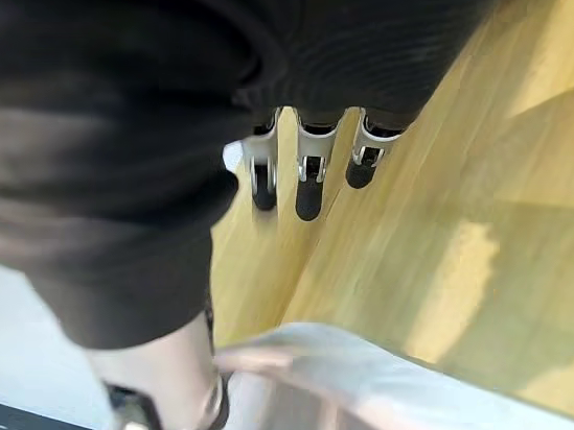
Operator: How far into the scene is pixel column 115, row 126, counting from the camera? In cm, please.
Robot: 4.1cm
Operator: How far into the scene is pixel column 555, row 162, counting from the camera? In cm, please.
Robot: 7.8cm
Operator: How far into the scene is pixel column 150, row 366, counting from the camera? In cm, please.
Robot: 6.3cm
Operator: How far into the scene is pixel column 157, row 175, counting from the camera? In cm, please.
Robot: 4.8cm
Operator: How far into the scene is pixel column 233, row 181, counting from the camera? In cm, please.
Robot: 6.4cm
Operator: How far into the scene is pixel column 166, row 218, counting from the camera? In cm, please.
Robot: 5.2cm
